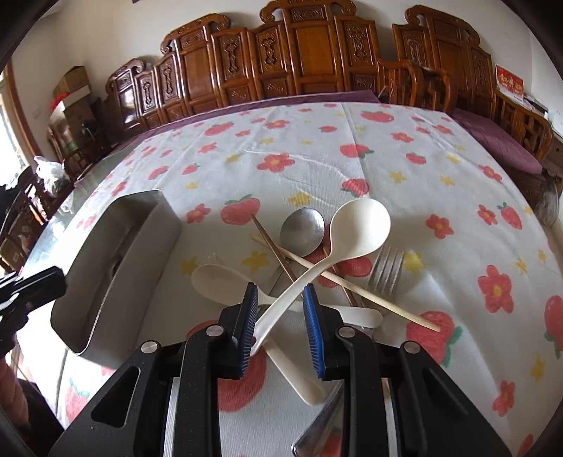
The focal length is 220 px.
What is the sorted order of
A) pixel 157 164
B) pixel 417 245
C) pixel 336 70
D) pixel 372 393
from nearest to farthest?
pixel 372 393 < pixel 417 245 < pixel 157 164 < pixel 336 70

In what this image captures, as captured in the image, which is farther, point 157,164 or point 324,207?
point 157,164

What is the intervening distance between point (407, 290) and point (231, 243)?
0.578 ft

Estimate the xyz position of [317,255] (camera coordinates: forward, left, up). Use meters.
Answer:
(0.196, -0.034, -0.017)

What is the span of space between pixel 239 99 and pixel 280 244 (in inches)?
47.57

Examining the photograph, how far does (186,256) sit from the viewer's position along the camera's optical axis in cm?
22.3

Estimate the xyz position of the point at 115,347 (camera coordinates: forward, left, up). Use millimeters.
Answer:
(134, 149, -99)

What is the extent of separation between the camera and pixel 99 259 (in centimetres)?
22.2

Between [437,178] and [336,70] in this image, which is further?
[336,70]

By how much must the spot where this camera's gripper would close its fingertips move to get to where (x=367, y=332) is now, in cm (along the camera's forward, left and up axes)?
(1.2, -6.4, -3.4)

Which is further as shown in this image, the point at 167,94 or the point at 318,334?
the point at 167,94

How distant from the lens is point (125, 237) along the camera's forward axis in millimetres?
268

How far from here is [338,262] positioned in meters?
0.187

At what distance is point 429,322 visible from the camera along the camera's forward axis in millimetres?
132

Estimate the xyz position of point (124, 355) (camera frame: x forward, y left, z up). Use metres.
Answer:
(0.142, 0.147, -0.112)

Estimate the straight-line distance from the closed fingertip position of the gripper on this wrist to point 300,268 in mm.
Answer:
64

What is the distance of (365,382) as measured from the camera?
0.053 metres

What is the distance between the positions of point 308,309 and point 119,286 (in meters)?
0.166

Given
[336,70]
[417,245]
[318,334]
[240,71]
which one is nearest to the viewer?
[318,334]

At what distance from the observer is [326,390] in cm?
12.0

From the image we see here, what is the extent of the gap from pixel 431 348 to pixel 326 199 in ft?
0.620

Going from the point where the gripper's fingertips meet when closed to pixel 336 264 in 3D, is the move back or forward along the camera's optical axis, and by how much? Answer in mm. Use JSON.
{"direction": "forward", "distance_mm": 57}

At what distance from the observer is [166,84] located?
1041mm

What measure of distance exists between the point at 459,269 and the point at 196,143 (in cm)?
53.2

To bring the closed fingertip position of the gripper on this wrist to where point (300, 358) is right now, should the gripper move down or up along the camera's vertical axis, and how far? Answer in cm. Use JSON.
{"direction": "down", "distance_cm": 5.2}

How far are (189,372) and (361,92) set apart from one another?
1.213m

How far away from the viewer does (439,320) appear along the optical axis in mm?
131
